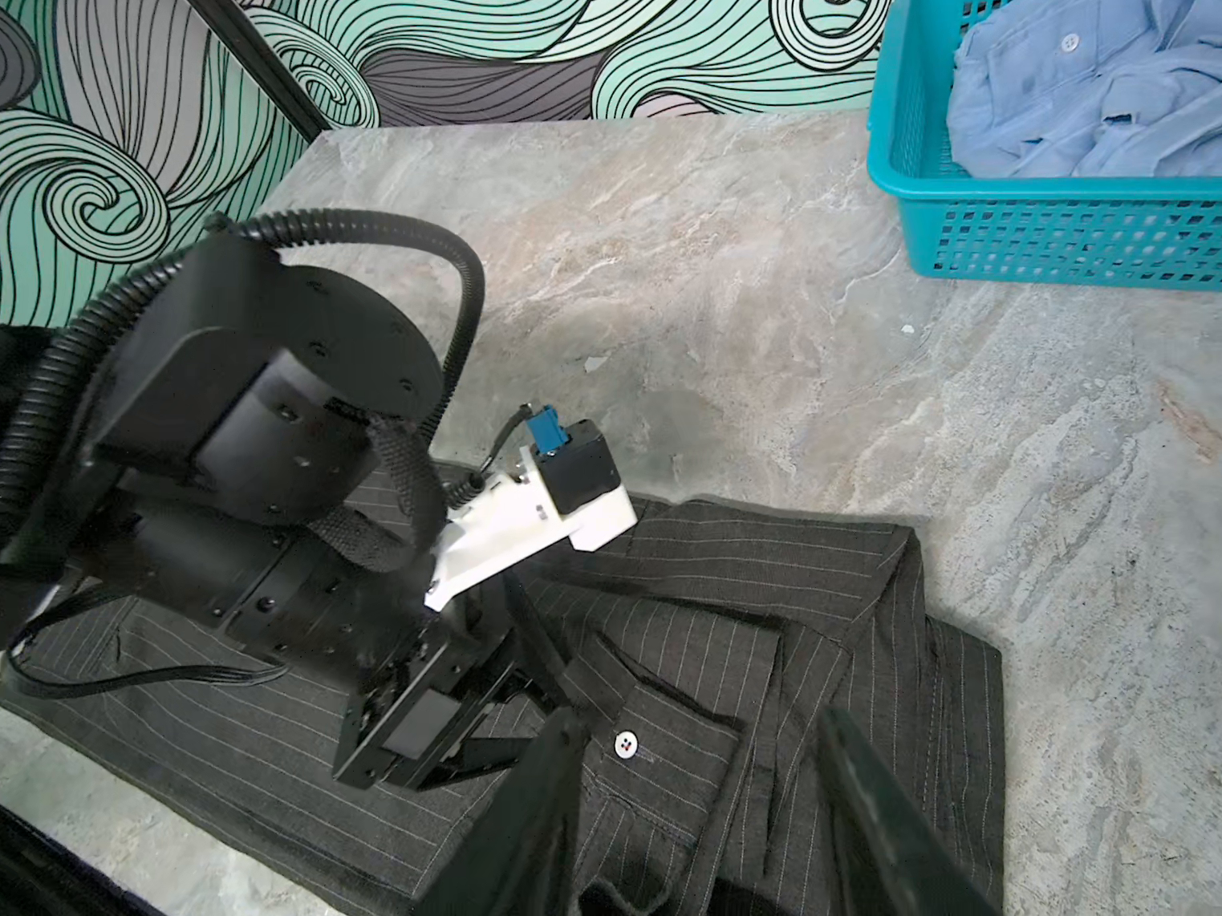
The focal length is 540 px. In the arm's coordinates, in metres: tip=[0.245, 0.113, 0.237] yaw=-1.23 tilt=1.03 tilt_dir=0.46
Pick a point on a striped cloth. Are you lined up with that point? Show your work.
Striped cloth: pixel (734, 620)
Where the gripper would land if it went straight down: (774, 765)
Error right in the image ≈ -0.017 m
Error up in the image ≈ 0.070 m
Image right, in the arm's axes = (cos(yaw), sin(yaw)) = (cos(-1.23), sin(-1.23)) = (0.334, -0.942)
Image up, in the arm's axes = (-sin(yaw), cos(yaw)) = (0.942, 0.334)
Move = error right × image right + error up × image up = -0.017 × (0.334, -0.942) + 0.070 × (0.942, 0.334) = (0.060, 0.039) m
Goal = tip + move = (0.245, 0.113) + (0.060, 0.039) = (0.305, 0.152) m
Distance to move = √(0.060² + 0.039²) = 0.072 m
Lined up (within 0.02 m)? 0.072 ≥ 0.02, so no
